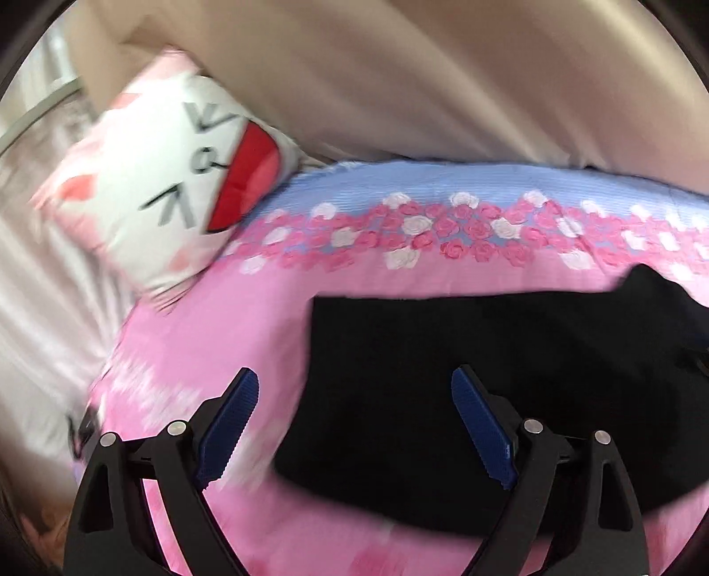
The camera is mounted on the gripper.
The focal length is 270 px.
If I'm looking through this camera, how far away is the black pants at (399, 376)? around 18.8 cm
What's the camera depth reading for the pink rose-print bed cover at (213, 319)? around 30.5 cm
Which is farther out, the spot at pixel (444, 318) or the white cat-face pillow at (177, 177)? the white cat-face pillow at (177, 177)
